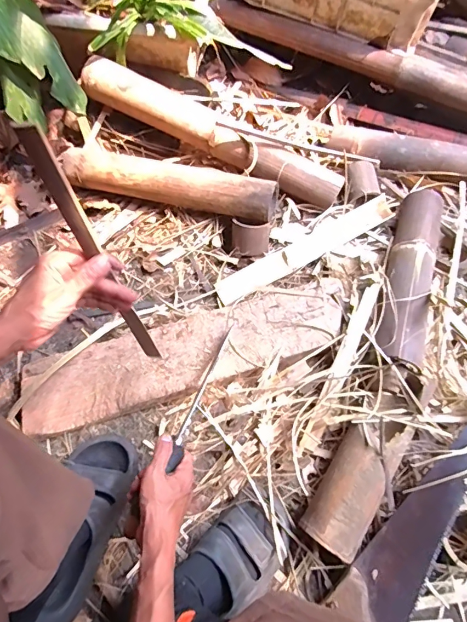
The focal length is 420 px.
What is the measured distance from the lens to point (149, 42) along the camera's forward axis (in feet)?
2.827

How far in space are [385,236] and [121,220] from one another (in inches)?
20.96

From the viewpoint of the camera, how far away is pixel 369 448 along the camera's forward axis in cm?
60.3

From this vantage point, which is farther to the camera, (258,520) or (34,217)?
(34,217)

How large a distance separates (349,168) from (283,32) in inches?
14.97

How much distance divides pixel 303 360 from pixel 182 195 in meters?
0.388

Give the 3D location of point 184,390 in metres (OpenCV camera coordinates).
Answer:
(-0.081, 0.131, 0.695)

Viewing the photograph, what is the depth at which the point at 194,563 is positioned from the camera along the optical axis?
0.558 meters

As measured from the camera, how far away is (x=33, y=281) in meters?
0.419

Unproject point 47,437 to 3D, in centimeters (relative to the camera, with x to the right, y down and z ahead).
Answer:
(-29.1, 19.9, 66.1)

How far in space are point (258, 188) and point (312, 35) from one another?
44.6 centimetres

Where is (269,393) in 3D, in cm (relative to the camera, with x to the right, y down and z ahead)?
(5.8, 13.2, 67.7)

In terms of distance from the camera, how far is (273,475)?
2.182 feet

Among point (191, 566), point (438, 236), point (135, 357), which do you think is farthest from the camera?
point (438, 236)

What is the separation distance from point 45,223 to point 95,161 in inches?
6.60

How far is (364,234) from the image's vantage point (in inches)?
33.38

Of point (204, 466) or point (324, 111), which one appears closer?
point (204, 466)

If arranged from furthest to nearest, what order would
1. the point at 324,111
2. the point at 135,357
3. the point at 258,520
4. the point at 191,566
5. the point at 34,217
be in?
the point at 324,111
the point at 34,217
the point at 135,357
the point at 258,520
the point at 191,566

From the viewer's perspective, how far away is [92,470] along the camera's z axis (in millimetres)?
623

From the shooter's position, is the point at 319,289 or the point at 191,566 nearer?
the point at 191,566

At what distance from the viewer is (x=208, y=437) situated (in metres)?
0.671

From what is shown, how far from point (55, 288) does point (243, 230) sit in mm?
430

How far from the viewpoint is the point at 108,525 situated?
608 mm
